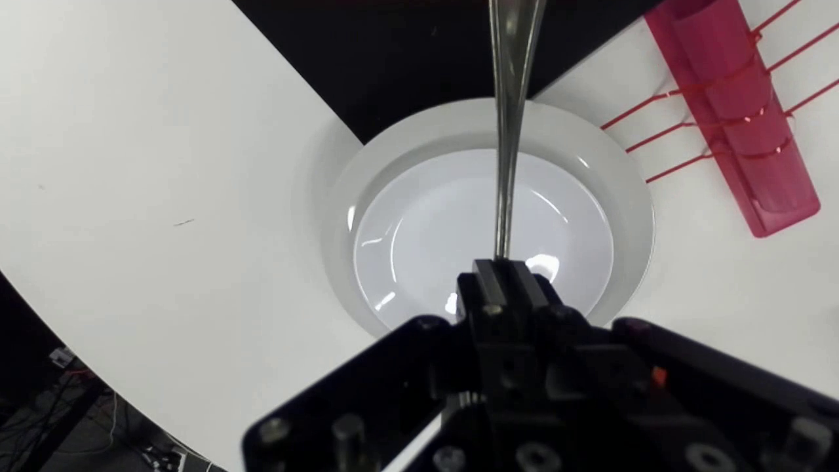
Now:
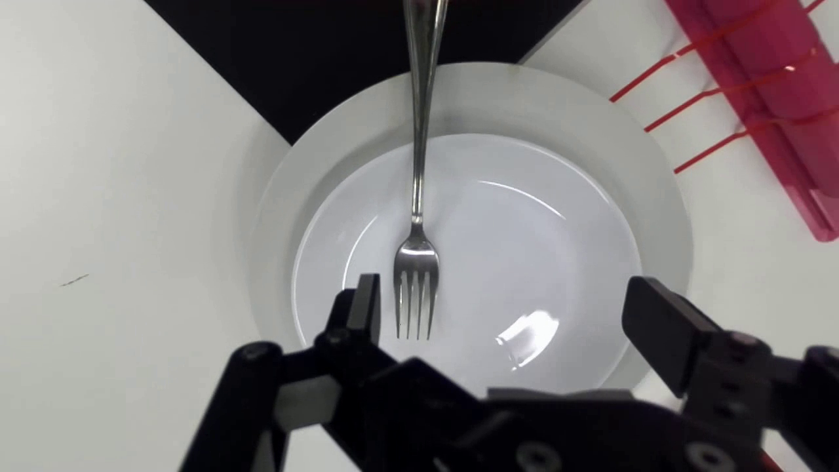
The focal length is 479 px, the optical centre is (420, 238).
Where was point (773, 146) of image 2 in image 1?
[729, 168]
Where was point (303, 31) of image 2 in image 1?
[374, 55]
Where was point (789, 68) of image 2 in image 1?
[746, 119]
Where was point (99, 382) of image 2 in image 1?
[198, 295]
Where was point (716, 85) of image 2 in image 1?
[692, 119]
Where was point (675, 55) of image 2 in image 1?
[664, 95]
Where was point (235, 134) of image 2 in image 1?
[314, 126]
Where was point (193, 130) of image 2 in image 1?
[282, 121]
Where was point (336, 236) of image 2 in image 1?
[389, 212]
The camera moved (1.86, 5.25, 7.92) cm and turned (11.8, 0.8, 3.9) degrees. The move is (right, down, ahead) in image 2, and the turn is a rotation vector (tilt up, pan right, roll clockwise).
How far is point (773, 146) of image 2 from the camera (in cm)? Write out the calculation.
Match in image 1: (729, 168)
Lens distortion: small
Without the rotation = (729, 168) rotated by (-11.8, -0.8, -3.9) degrees = (714, 247)
Disparity in y = 247 − 146 = 101 px
Pixels from centre = 247 − 238 = 9 px
Depth = (focal length × move down − pixels from centre × move ahead) / disparity = (479 × 5.25 − 9 × 7.92) / 101 = (2514.75 − 71.28) / 101 = 2443.47 / 101 = 24.2 cm
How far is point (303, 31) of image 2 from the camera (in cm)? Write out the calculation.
Match in image 1: (374, 55)
Lens distortion: small
Without the rotation = (374, 55) rotated by (-11.8, -0.8, -3.9) degrees = (361, 164)
Disparity in y = 164 − 31 = 133 px
Pixels from centre = 164 − 238 = -74 px
Depth = (focal length × move down − pixels from centre × move ahead) / disparity = (479 × 5.25 − (-74) × 7.92) / 133 = (2514.75 − (-586.08)) / 133 = 3100.83 / 133 = 23.3 cm
